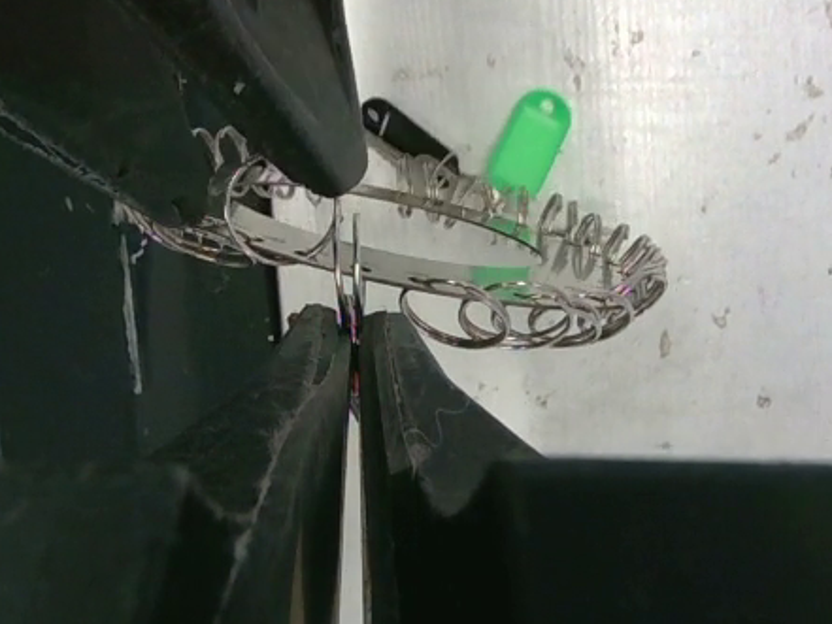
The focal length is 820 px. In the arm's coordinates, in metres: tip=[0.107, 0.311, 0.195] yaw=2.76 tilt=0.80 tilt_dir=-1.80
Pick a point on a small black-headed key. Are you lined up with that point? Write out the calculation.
Small black-headed key: at (391, 121)
Where the gripper would land if lowered straight down: (432, 226)
Error right in the image ≈ -0.017 m
Error up in the image ≈ 0.042 m
Image right, in the arm's axes = (cos(yaw), sin(yaw)) = (cos(2.76), sin(2.76)) = (-0.928, 0.372)
Image up, in the arm's axes = (-sin(yaw), cos(yaw)) = (-0.372, -0.928)
Move = error right × image right + error up × image up = -0.017 × (-0.928, 0.372) + 0.042 × (-0.372, -0.928) = (0.000, -0.045) m
New position = tip + move = (0.107, 0.311) + (0.000, -0.045) = (0.107, 0.266) m
Distance to move = √(0.000² + (-0.045)²) = 0.045 m
Lined up (within 0.02 m)? 0.045 ≥ 0.02, so no
